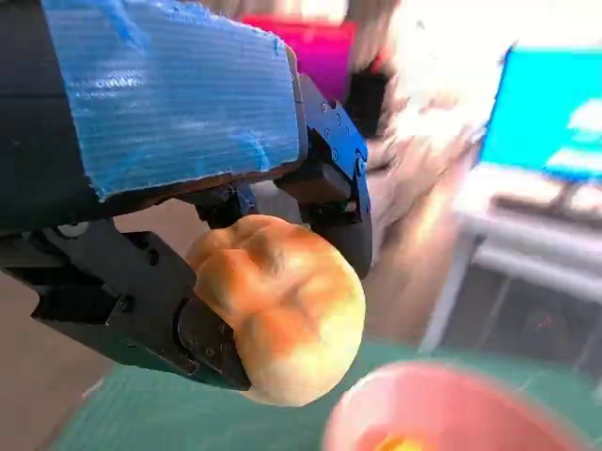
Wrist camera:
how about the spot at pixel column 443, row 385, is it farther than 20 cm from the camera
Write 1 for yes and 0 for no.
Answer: 1
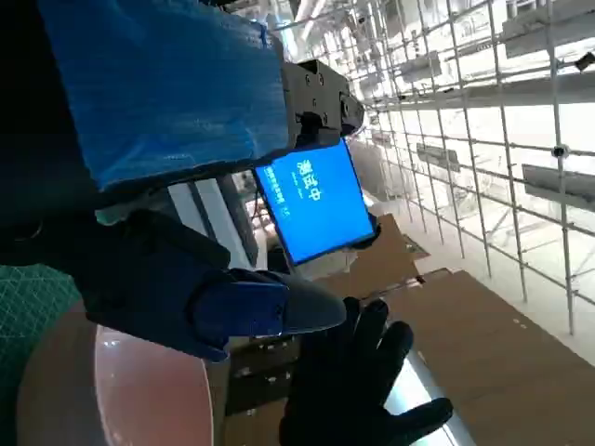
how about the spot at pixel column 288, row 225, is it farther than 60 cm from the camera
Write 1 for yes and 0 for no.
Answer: 1
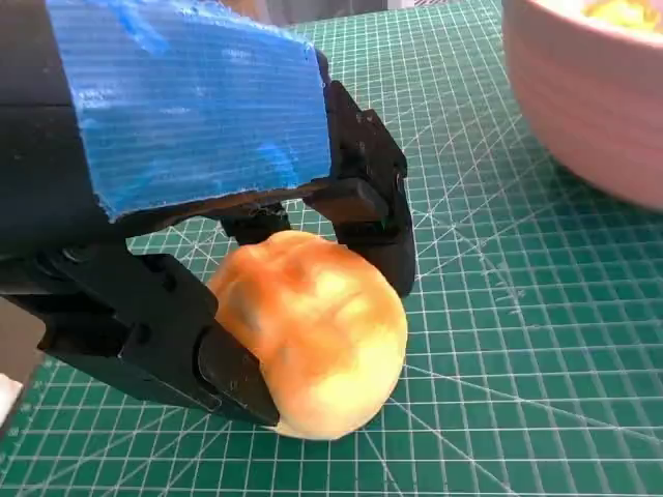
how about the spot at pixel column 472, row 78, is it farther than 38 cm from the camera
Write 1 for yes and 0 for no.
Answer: 0
